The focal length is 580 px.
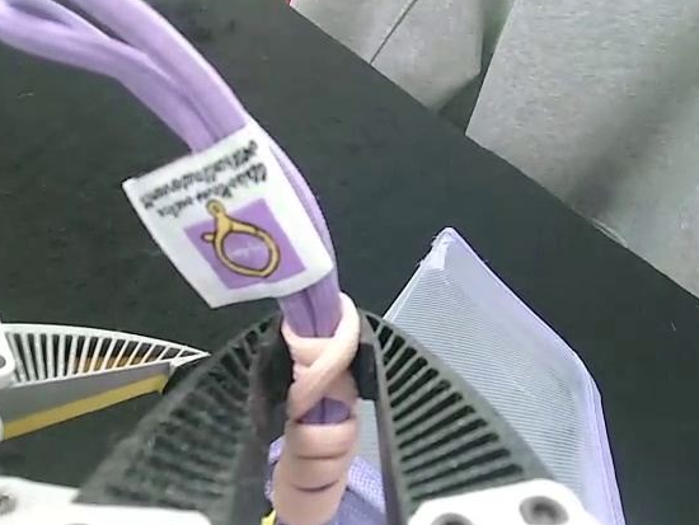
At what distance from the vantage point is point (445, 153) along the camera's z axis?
456 mm

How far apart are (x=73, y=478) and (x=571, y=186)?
0.588m

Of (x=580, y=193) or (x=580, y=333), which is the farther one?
(x=580, y=193)

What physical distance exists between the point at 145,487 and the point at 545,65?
2.002 ft

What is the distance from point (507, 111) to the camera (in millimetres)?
651

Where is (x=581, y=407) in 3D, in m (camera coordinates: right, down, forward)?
(0.131, 0.082, 0.327)

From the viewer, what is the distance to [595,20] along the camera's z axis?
1.775 ft

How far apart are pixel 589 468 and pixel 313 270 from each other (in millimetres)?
260

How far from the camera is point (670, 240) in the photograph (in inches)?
24.51

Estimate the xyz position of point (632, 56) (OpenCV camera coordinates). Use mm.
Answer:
(269, -196, 541)

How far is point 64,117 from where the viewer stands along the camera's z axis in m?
0.417

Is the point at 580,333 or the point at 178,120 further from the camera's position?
the point at 580,333

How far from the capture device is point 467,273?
1.223 feet

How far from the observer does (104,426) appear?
11.02 inches

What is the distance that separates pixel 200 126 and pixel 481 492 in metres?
0.072

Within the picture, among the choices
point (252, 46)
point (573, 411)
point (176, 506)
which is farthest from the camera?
point (252, 46)

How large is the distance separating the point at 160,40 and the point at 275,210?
3.3cm

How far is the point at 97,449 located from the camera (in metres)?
0.272

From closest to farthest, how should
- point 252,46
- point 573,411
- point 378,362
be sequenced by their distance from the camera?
1. point 378,362
2. point 573,411
3. point 252,46

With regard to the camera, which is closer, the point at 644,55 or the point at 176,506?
the point at 176,506

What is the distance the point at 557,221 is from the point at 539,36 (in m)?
0.258

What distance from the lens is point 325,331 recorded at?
4.60 inches

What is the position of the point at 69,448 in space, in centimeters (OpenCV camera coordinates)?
(-12.8, 8.5, 27.0)
